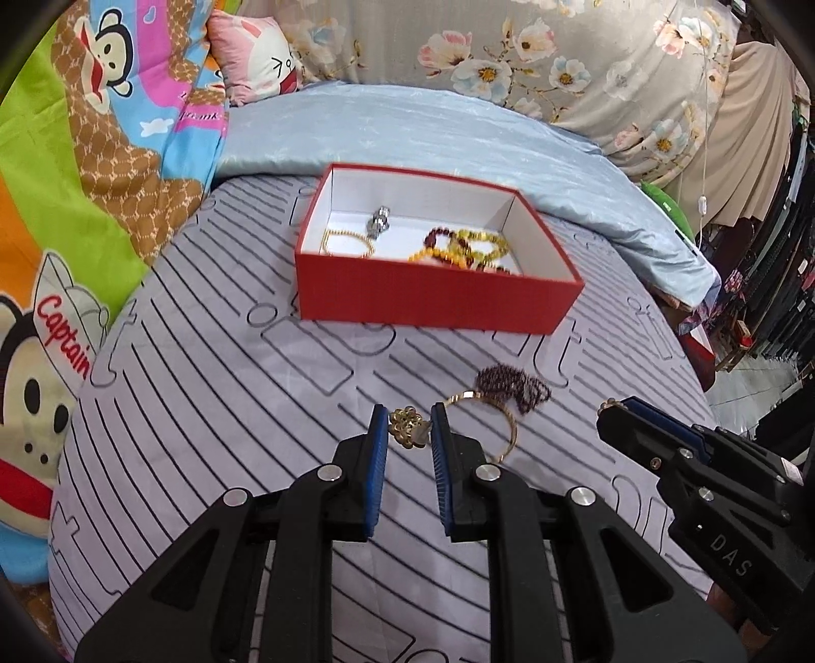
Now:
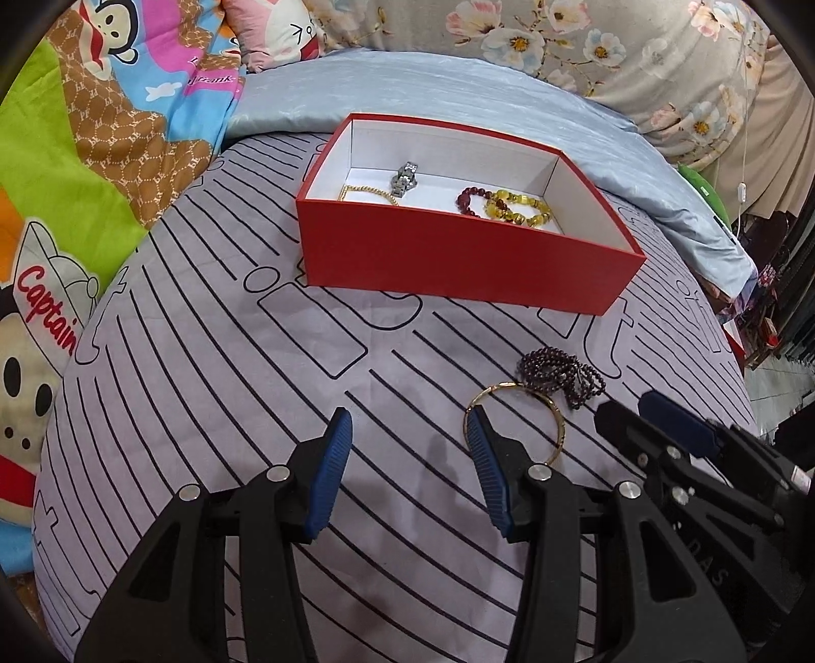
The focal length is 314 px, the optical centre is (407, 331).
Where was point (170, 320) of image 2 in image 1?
[184, 348]
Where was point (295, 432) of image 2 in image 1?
[302, 441]
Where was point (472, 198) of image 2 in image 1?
[438, 238]
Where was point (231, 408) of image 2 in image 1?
[245, 421]
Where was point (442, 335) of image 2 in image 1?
[413, 358]
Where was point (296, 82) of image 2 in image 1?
[277, 120]
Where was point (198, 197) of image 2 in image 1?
[196, 237]
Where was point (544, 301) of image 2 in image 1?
[498, 326]
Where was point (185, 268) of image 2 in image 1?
[192, 302]
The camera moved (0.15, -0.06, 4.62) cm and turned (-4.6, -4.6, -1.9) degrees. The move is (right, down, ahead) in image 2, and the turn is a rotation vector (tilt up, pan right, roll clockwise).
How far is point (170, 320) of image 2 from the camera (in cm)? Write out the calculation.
Same point in image 1: (184, 348)
Lens distortion: too large to triangulate
Estimated depth ≈ 16.5 cm
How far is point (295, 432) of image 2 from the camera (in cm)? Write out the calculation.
Same point in image 1: (302, 441)
Lens distortion: too large to triangulate
Estimated depth ≈ 14.4 cm
